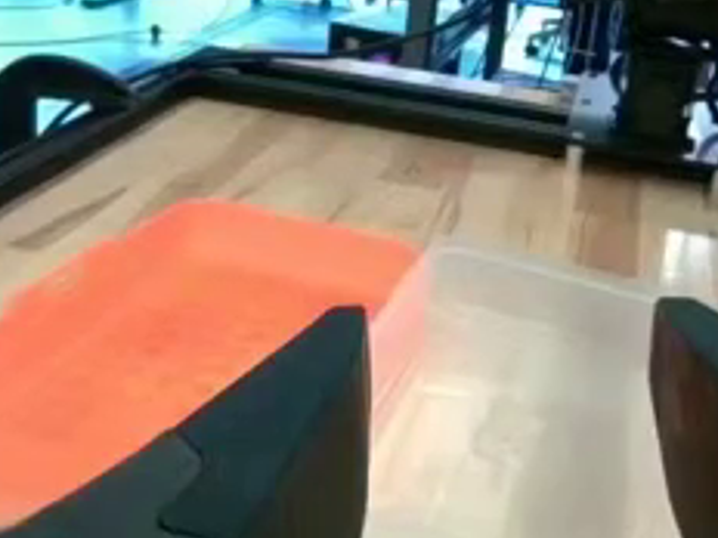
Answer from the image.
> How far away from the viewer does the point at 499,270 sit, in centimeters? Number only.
49
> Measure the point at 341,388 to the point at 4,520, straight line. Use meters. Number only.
0.30
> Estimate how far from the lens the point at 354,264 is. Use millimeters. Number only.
514
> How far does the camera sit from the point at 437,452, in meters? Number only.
0.40
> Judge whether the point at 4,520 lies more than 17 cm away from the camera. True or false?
true
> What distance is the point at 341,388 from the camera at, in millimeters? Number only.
85
